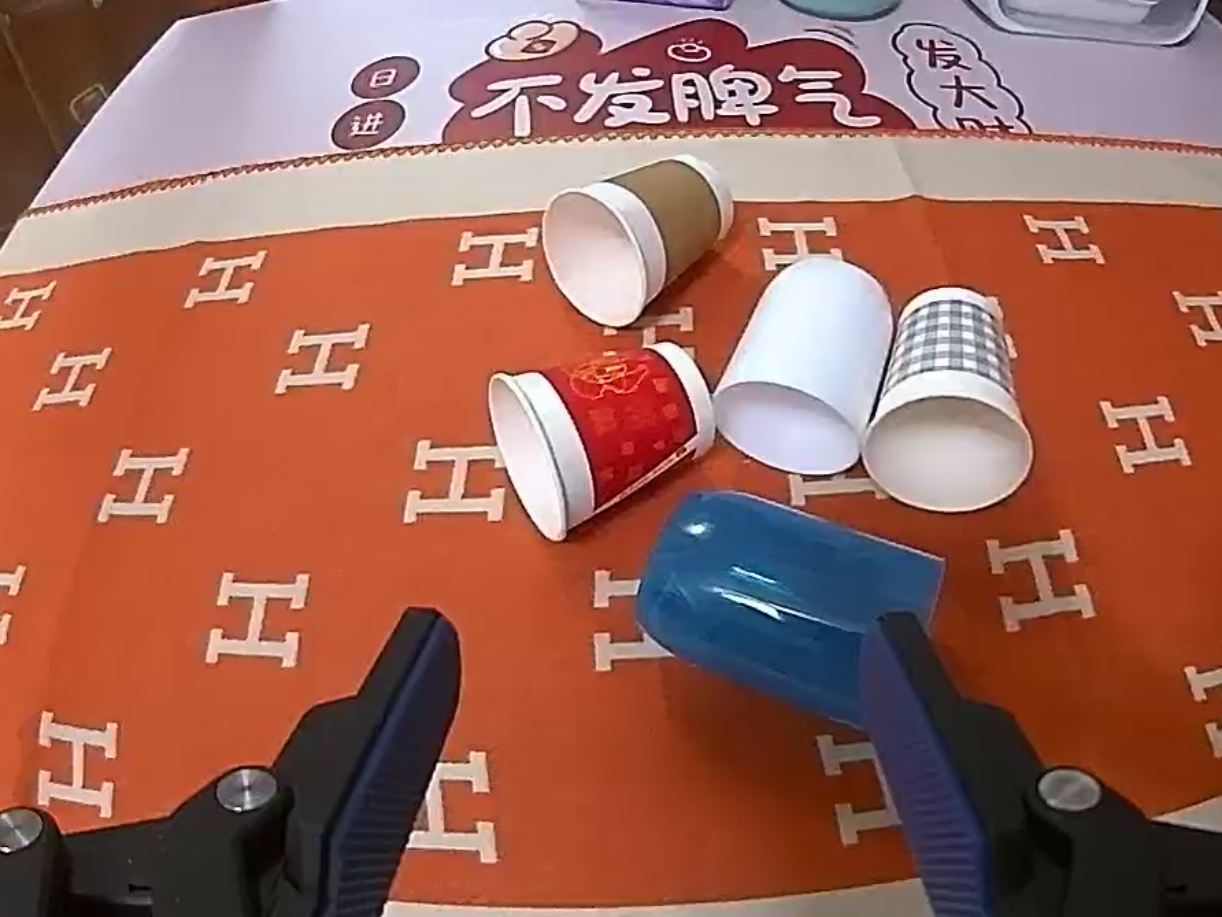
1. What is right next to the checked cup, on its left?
A plain white cup
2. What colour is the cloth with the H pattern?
The cloth is orange with cream letters.
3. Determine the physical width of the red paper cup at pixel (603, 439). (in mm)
61
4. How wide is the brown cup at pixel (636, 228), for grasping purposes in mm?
63
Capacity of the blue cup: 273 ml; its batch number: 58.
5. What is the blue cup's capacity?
273 ml
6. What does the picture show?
Several cups lie on their sides on a patterned cloth on a table, with two black gripper fingers in the foreground.
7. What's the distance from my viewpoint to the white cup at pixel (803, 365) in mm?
353
